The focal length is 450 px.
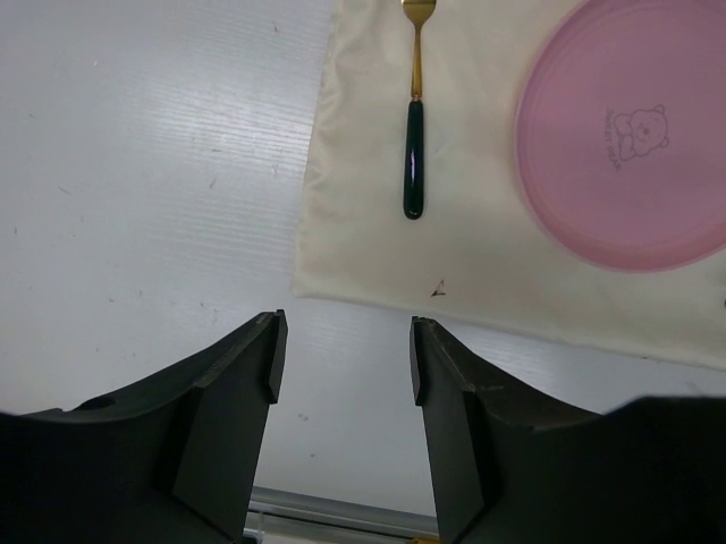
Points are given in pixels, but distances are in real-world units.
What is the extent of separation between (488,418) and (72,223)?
1.254 ft

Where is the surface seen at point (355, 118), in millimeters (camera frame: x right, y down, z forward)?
(-5, -114, 321)

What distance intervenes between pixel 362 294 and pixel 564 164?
178 mm

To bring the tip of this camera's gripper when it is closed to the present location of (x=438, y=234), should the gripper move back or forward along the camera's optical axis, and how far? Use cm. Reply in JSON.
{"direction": "forward", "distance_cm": 19.0}

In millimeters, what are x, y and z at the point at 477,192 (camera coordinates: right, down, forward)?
(85, -63, 331)

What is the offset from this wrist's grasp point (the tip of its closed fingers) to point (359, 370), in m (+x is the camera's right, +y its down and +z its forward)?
(0.003, 0.063, 0.230)

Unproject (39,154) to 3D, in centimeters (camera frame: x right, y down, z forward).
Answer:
(-24.7, -9.3, 33.6)

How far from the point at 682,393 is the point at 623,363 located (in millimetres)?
61

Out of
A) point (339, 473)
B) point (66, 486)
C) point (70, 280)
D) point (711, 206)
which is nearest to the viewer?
point (66, 486)

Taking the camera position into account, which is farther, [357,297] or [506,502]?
[357,297]

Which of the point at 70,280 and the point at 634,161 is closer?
the point at 634,161

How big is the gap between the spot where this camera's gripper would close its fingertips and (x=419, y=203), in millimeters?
199

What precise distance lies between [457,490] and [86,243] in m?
0.367

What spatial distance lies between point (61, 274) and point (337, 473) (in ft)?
0.960

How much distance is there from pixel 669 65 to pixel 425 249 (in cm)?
21.0

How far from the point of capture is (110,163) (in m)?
0.336

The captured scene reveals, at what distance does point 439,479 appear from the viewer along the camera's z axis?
0.344 feet

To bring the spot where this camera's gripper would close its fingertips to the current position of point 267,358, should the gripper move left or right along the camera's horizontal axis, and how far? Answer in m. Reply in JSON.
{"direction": "left", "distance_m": 0.023}

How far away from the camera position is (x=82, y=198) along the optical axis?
0.344m

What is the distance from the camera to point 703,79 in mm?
307

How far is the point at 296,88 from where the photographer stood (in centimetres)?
31.9

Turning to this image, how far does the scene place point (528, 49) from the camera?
0.306 m

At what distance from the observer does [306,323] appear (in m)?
0.368

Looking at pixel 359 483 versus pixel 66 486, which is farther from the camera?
pixel 359 483

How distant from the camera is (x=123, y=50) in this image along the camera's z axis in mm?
314

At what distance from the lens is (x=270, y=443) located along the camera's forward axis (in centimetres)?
40.2

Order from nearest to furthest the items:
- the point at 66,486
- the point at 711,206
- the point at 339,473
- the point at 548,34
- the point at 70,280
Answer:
1. the point at 66,486
2. the point at 548,34
3. the point at 711,206
4. the point at 70,280
5. the point at 339,473
